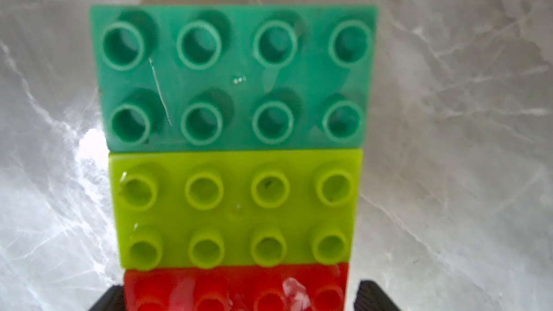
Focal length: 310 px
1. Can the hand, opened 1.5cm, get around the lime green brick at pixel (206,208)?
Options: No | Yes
No
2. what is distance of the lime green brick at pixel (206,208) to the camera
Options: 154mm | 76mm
76mm
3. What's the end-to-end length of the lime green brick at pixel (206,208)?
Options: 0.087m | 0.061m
0.061m
